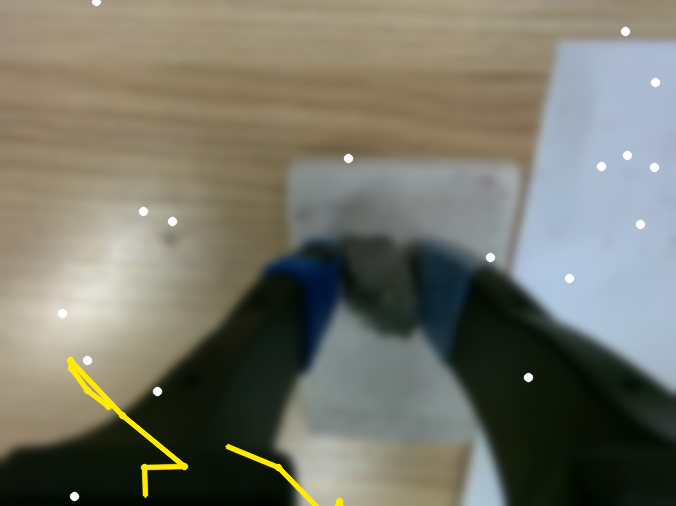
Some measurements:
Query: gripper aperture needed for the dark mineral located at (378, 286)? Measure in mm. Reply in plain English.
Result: I'd put it at 21 mm.
